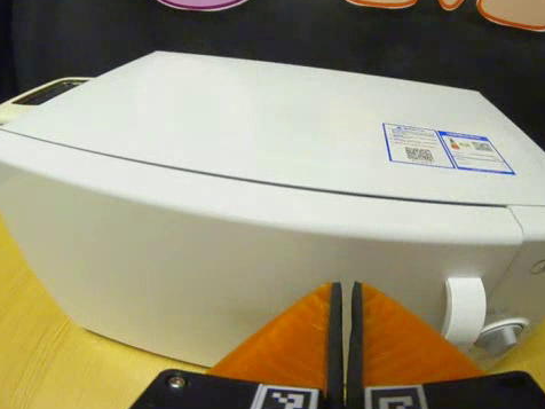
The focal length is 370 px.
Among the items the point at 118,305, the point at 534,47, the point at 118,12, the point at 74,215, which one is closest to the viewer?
the point at 74,215

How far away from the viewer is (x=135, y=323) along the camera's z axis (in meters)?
0.182

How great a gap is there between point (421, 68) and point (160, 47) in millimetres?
273

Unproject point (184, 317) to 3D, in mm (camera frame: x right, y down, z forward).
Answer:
(-42, 61, 163)

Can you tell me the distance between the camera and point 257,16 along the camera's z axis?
0.978ft

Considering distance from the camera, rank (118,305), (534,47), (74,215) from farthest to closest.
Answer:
1. (534,47)
2. (118,305)
3. (74,215)

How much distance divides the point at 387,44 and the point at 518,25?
129mm

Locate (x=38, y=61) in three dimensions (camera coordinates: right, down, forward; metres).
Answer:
(-0.333, -0.189, 0.390)

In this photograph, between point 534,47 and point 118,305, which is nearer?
point 118,305

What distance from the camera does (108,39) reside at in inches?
13.97

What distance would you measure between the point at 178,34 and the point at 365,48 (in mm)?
194

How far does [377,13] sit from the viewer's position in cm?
26.7

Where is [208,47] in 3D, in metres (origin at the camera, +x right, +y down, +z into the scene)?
(-0.070, -0.173, 0.333)

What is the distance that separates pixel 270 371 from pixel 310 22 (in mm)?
309

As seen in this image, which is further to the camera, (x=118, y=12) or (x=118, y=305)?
(x=118, y=12)

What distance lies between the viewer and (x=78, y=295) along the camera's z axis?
178 mm

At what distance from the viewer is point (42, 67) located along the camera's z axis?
394mm

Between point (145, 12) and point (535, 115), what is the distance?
437 millimetres

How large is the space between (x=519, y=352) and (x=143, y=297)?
0.231 metres

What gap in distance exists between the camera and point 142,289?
15.3 centimetres

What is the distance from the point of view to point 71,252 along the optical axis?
0.149 meters

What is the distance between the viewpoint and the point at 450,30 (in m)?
0.259
